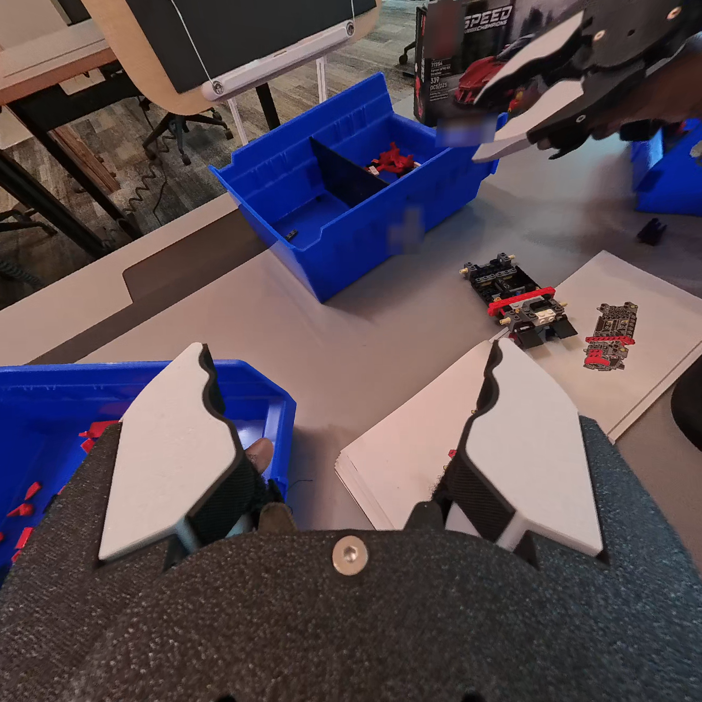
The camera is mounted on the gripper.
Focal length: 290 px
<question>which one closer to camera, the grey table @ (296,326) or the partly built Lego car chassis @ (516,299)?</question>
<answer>partly built Lego car chassis</answer>
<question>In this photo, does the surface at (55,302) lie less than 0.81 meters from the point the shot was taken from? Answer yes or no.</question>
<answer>Yes</answer>
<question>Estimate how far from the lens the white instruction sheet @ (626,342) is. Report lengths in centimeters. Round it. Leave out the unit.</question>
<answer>28</answer>
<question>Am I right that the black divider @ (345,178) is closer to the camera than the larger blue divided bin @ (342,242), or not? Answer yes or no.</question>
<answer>No</answer>
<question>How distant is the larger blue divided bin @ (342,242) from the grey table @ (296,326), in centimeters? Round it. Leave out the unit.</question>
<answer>11</answer>
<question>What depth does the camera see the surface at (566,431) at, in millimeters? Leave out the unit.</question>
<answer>76</answer>
